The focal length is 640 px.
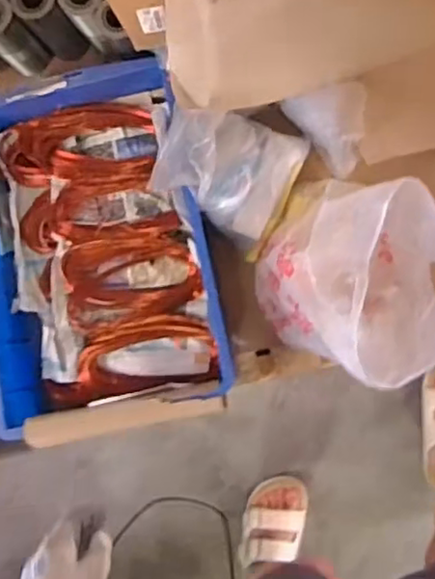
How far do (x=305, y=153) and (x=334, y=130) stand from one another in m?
0.077

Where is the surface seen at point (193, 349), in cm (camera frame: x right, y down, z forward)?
(-4.6, 11.4, 124.7)

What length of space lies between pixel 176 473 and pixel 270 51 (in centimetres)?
91.9

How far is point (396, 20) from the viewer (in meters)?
1.191

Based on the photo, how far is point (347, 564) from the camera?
135.2 centimetres

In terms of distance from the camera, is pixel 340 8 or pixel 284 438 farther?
pixel 284 438

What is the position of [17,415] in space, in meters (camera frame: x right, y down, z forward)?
(-0.380, 0.239, 1.263)

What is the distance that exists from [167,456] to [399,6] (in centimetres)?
106.3

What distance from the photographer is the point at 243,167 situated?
1.170 m

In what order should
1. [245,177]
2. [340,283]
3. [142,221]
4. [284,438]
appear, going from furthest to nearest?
[284,438], [142,221], [245,177], [340,283]

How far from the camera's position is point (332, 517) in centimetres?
137.3

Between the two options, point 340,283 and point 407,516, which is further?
point 407,516

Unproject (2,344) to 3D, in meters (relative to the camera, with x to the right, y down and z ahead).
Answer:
(-0.412, 0.103, 1.262)

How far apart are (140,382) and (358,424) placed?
1.577ft

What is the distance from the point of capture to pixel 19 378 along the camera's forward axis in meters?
1.291

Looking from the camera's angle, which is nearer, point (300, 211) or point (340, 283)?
point (340, 283)

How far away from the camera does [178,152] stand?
118.1cm

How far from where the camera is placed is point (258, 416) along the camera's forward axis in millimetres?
1446

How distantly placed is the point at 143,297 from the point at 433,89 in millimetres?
727

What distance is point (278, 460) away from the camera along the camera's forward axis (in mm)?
1440

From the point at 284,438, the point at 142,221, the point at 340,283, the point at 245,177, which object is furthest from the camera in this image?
the point at 284,438

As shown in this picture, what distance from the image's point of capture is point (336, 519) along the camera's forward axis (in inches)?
54.00

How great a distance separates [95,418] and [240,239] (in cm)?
44.1
